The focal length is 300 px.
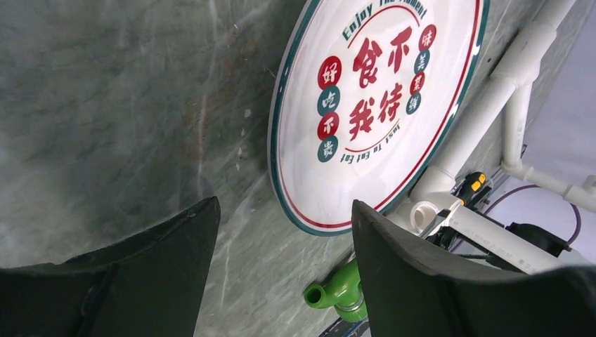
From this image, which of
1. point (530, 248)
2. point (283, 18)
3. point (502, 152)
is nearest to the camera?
point (283, 18)

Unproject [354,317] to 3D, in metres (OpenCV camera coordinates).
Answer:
(0.059, 0.152, 0.311)

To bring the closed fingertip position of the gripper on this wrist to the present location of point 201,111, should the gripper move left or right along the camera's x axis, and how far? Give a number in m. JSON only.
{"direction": "left", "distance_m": 0.035}

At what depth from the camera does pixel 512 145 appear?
19.68 inches

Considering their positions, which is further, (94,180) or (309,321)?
(309,321)

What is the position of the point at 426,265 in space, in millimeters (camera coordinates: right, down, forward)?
(30, 23, 71)

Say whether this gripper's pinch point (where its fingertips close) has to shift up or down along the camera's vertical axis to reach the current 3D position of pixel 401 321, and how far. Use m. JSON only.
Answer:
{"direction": "down", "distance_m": 0.021}

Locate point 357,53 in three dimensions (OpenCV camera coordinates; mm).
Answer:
(34, -66, 171)

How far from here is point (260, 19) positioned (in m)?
0.129

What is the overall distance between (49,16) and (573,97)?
2.700 ft

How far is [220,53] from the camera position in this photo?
12.5 cm

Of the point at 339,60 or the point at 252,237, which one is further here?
the point at 252,237

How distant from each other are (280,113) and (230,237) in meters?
0.088

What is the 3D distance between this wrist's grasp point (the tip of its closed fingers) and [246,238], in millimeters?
56

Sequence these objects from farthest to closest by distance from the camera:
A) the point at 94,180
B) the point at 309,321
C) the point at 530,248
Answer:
the point at 309,321, the point at 530,248, the point at 94,180

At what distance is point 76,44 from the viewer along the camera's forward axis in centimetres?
9.3

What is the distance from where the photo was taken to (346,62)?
0.553 feet

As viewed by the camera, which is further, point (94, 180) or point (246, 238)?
point (246, 238)

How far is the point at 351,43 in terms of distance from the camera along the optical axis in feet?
0.539

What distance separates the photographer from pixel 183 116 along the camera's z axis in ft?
0.418

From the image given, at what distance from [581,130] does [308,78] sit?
0.748 meters

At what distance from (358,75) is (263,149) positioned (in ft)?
0.238

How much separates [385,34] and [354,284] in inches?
8.76

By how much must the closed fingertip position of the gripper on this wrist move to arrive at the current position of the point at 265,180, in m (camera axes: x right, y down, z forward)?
(-0.013, -0.012, 0.029)

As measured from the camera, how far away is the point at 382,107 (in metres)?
0.214

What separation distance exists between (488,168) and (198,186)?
58.0 cm

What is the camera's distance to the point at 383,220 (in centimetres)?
11.2
